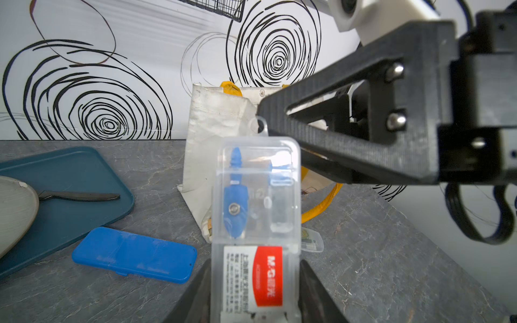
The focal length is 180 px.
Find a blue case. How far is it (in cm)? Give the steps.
Position in the image: (124, 252)
Edge pixels: (79, 243), (192, 268)
Size in the image = sqrt((192 - 79)^2 + (268 - 243)^2) = 116 px
True size ≈ 15.9 cm
Depth = focal length * true size / size in the image = 180 * 15.9 / 116 = 24.7 cm
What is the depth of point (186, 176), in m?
0.338
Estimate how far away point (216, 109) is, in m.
0.259
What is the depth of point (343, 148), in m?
0.085
